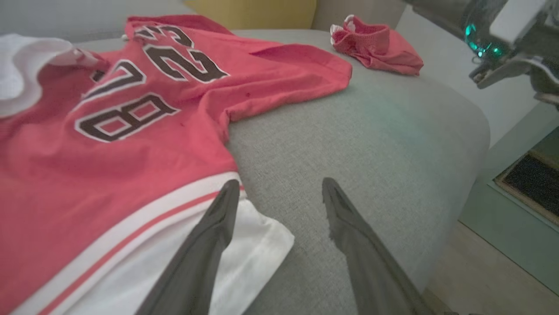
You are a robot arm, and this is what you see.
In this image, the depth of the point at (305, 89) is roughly 25.5 centimetres.
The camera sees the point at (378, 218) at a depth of 17.7 centimetres.
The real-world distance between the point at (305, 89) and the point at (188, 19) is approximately 19.2 centimetres.
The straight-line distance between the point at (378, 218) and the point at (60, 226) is 20.8 centimetres.
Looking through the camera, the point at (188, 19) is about 28.3 centimetres away.
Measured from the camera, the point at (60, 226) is 10.2 centimetres away.
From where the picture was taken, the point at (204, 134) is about 15.7 centimetres away.
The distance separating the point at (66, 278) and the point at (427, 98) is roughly 47.6 centimetres.
